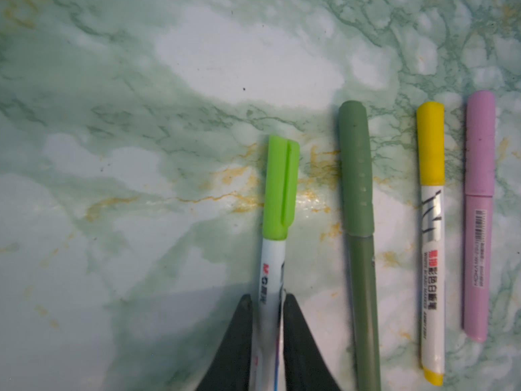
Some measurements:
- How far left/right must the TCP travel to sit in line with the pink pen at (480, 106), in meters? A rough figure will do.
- Probably 0.13 m right.
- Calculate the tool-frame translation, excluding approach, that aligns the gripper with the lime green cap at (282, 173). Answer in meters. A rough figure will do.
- Shift 0.01 m right and 0.05 m up.
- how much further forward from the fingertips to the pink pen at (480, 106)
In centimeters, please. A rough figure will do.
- Approx. 7 cm.
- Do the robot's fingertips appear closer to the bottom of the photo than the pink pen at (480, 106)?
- Yes.
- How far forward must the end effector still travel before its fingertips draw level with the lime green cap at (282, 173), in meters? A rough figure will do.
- That'd be 0.02 m.
